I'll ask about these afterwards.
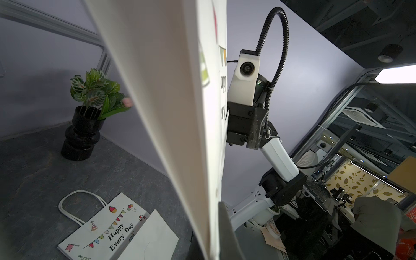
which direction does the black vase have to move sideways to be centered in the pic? Right.
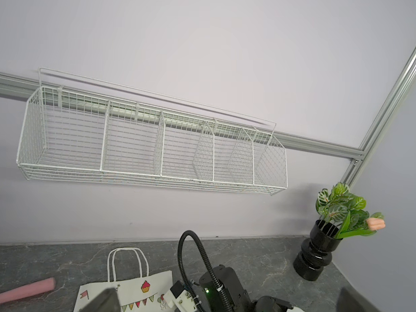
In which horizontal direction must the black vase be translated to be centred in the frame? Left.
